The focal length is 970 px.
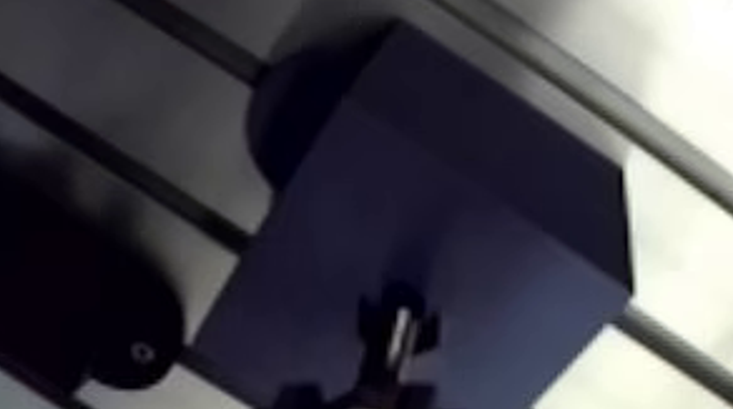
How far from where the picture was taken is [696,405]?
0.286 metres

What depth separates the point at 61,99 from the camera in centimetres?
28.7

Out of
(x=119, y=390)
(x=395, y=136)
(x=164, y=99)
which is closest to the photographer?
(x=395, y=136)

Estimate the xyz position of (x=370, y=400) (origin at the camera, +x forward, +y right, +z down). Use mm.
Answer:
(181, 1, 37)

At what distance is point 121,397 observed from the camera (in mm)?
332

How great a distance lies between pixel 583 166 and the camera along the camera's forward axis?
24.1 centimetres

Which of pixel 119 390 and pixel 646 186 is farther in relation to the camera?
pixel 119 390

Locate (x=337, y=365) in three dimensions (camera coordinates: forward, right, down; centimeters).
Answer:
(22.1, -0.7, 3.7)

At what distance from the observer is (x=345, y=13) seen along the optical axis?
0.848 ft

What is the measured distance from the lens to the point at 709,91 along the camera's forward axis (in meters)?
0.245

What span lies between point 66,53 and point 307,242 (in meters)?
0.120

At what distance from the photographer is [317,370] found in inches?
8.74

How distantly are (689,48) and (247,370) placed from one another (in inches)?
5.48

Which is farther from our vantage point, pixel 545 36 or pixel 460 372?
pixel 545 36

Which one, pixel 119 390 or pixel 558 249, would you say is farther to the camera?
pixel 119 390

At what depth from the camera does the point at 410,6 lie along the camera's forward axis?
254mm

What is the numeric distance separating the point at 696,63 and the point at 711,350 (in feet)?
0.296

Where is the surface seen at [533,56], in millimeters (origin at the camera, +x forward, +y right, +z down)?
(258, 45, -41)

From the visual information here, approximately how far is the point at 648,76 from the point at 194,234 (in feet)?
0.474

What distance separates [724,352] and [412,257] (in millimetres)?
125

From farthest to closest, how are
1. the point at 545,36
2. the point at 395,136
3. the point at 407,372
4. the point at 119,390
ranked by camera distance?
1. the point at 119,390
2. the point at 545,36
3. the point at 407,372
4. the point at 395,136

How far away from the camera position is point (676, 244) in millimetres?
265

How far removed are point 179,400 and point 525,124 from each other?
0.162 m
